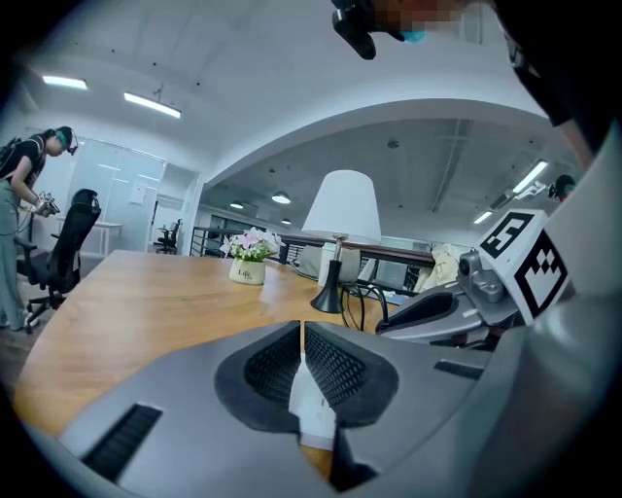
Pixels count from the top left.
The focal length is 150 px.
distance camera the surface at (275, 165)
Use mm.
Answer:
3607
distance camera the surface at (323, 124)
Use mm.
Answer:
1189
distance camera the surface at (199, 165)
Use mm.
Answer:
2766
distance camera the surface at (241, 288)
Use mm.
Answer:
409
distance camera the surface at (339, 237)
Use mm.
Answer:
394
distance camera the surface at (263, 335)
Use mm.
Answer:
80
